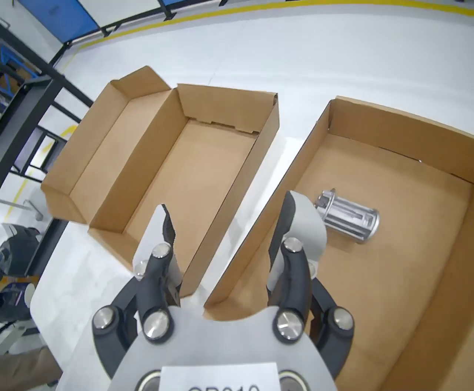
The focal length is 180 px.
the splined hub observed depth: 8.1 in
the splined hub measured width: 1.5 in
